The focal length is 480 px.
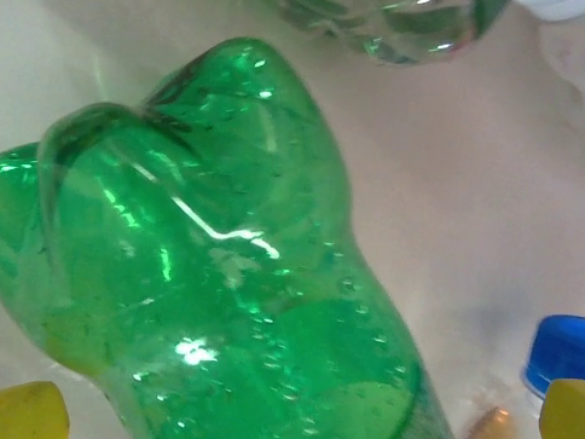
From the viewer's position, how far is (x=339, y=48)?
12.1cm

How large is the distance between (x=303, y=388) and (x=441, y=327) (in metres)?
0.093

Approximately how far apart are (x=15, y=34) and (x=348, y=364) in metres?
0.094

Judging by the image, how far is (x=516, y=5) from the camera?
0.444 feet

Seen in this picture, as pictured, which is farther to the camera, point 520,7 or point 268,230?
point 520,7

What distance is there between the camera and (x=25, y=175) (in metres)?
0.068

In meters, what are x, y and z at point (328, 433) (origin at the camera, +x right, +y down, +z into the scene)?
(0.006, 0.034, 0.074)

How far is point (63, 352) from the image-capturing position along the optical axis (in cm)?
6.8

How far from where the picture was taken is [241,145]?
2.67 inches

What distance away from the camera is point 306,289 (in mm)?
72

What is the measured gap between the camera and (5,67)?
10.0 centimetres

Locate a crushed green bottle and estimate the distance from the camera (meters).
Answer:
[221,301], 0.068 meters

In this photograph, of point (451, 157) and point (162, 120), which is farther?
point (451, 157)

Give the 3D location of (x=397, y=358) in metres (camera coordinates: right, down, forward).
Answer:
(0.018, 0.023, 0.079)

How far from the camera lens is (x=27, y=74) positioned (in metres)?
0.101

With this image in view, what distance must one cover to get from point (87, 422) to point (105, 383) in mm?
63

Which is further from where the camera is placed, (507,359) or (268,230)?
(507,359)
